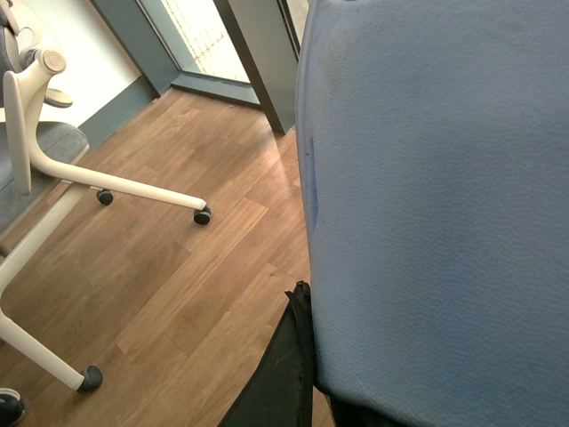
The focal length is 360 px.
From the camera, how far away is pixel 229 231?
963 millimetres

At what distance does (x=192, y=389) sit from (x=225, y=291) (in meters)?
0.22

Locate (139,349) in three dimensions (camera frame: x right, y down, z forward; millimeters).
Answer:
(-339, 305, 826)

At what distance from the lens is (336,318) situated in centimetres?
7.3

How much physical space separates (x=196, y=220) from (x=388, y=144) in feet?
3.17

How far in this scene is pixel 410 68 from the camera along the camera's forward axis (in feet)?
0.24

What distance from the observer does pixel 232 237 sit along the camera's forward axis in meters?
0.95

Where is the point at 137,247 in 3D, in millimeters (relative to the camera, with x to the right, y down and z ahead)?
(-434, 86, 1046)

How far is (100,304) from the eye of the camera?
952 millimetres

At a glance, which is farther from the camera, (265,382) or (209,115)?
(209,115)

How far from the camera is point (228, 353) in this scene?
2.433 ft

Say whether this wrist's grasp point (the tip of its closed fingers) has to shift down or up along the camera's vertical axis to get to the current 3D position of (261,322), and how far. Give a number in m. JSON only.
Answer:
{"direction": "down", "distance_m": 0.201}

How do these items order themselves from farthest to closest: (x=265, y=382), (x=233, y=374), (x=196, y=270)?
(x=196, y=270) → (x=233, y=374) → (x=265, y=382)

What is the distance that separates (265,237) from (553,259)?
84.7cm

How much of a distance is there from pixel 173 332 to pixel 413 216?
0.84 m

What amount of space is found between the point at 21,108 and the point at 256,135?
0.74m

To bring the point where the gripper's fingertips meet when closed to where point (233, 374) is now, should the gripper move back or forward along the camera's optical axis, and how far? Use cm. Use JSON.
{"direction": "forward", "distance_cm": 60.7}

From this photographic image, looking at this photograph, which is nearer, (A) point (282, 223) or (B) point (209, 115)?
(A) point (282, 223)

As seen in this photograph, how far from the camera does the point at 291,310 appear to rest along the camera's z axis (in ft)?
0.27

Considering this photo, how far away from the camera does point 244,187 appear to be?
1.06 meters

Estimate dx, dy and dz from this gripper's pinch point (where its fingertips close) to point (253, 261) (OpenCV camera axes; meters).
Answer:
(-0.083, 0.084, 0.768)

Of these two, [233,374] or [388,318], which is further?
[233,374]

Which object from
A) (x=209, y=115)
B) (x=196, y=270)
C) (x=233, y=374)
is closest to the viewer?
(x=233, y=374)

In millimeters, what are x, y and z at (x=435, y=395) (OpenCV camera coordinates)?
(29, 34, 67)

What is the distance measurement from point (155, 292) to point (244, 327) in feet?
0.97

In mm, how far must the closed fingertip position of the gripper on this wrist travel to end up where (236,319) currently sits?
723

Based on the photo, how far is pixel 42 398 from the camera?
2.711ft
